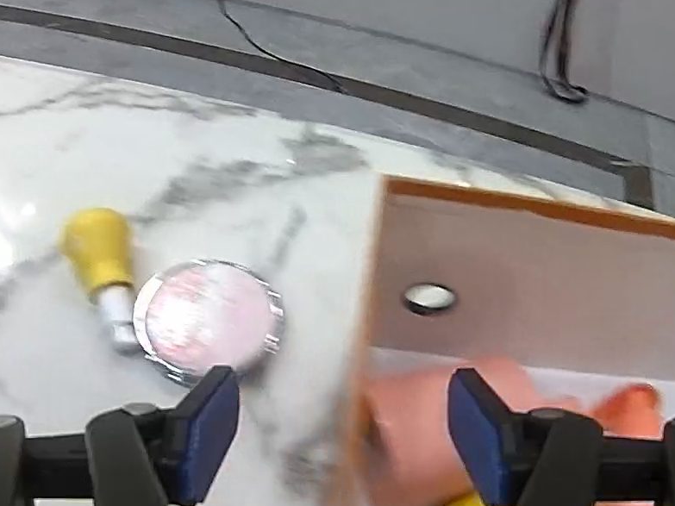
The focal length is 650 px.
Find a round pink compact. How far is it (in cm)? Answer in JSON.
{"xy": [204, 311], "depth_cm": 31.1}
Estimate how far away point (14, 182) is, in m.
0.377
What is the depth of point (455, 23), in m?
1.246
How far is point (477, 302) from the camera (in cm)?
28.7
